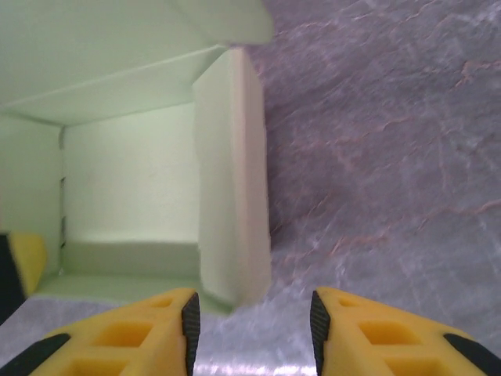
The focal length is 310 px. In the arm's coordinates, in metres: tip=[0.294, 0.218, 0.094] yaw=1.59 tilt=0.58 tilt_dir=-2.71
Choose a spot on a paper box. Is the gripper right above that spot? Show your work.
Paper box: at (231, 227)
Spot straight below the gripper: (291, 258)
Offset right in the picture ≈ -0.017 m
Offset up in the picture ≈ 0.020 m
Picture right, in the arm's axes = (cos(yaw), sin(yaw)) = (cos(1.59), sin(1.59)) = (-0.019, 1.000)
Picture up, in the arm's axes = (-sin(yaw), cos(yaw)) = (-1.000, -0.019)
Move = offset right * picture right + offset up * picture up = -0.017 * (-0.019, 1.000) + 0.020 * (-1.000, -0.019) = (-0.020, -0.017) m
New position = tip + move = (0.294, 0.218) + (-0.020, -0.017) = (0.274, 0.201) m
Distance to move = sqrt((-0.020)^2 + (-0.017)^2) = 0.026 m
Lined up (within 0.02 m)? 0.026 >= 0.02, so no
